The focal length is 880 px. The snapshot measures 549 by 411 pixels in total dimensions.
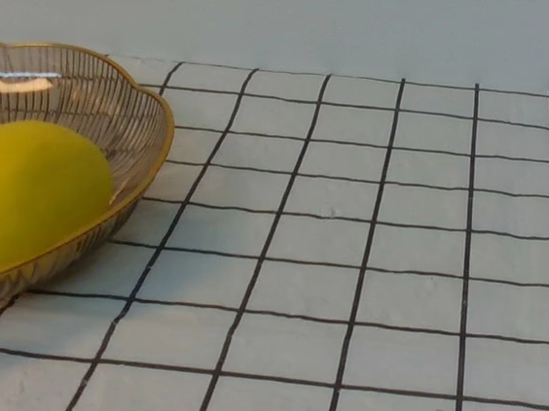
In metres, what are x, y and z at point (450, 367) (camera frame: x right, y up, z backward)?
(0.071, -0.066, -0.350)

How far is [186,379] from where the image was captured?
35.1 centimetres

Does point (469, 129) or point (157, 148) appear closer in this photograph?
point (157, 148)

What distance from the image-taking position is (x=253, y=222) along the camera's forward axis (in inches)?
17.39

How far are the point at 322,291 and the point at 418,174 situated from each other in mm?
117

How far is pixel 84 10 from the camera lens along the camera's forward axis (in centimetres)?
59.9

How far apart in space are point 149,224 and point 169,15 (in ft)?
0.650

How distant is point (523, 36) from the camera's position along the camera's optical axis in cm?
55.2

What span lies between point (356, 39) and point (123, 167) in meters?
0.195

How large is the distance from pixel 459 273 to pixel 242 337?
10.7cm

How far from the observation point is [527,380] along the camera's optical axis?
34.2 centimetres

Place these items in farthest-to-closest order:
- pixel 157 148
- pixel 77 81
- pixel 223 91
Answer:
pixel 223 91
pixel 77 81
pixel 157 148

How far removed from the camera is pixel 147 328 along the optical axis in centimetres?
37.7

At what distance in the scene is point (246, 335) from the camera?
37.1 centimetres

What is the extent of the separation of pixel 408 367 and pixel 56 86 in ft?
0.900

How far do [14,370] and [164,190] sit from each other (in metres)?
0.138

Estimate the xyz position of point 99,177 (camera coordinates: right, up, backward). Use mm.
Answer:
(-75, 12, -400)

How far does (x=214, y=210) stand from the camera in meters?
0.453

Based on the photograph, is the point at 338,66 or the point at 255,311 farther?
the point at 338,66

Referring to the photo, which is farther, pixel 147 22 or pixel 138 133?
pixel 147 22

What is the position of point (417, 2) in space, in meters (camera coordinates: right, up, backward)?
(0.089, 0.127, -0.553)

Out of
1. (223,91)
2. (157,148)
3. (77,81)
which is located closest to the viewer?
(157,148)

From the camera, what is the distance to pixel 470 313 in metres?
0.378
